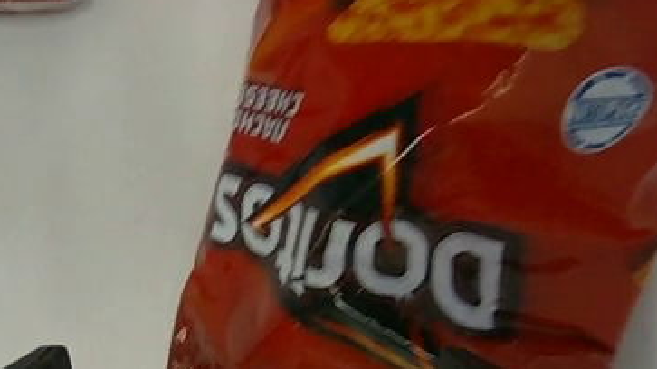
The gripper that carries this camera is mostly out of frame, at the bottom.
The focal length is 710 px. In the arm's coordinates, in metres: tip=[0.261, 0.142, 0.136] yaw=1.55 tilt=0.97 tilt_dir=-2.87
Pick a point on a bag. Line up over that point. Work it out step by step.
Bag: at (500, 11)
Where the gripper would land: (345, 344)
Gap right in the picture ≈ 0.048 m
Gap up in the picture ≈ 0.089 m
Picture right, in the arm's axes = (cos(yaw), sin(yaw)) = (cos(1.55), sin(1.55)) = (0.021, 1.000)
Picture up, in the arm's axes = (-sin(yaw), cos(yaw)) = (-1.000, 0.021)
Move = gap right × picture right + gap up × picture up = 0.048 × (0.021, 1.000) + 0.089 × (-1.000, 0.021) = (-0.088, 0.050) m
New position = tip + move = (0.261, 0.142) + (-0.088, 0.050) = (0.173, 0.192) m
Length of the move = √((-0.088)² + 0.050²) = 0.101 m
Lined up before moving (within 0.02 m)? 0.101 ≥ 0.02, so no
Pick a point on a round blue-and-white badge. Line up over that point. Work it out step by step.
Round blue-and-white badge: at (609, 102)
Where the gripper would land: (345, 344)
Gap right in the picture ≈ 0.074 m
Gap up in the picture ≈ 0.064 m
Picture right, in the arm's axes = (cos(yaw), sin(yaw)) = (cos(1.55), sin(1.55)) = (0.021, 1.000)
Picture up, in the arm's axes = (-sin(yaw), cos(yaw)) = (-1.000, 0.021)
Move = gap right × picture right + gap up × picture up = 0.074 × (0.021, 1.000) + 0.064 × (-1.000, 0.021) = (-0.062, 0.075) m
New position = tip + move = (0.261, 0.142) + (-0.062, 0.075) = (0.199, 0.217) m
Length of the move = √((-0.062)² + 0.075²) = 0.097 m
Lined up before moving (within 0.02 m)? 0.097 ≥ 0.02, so no
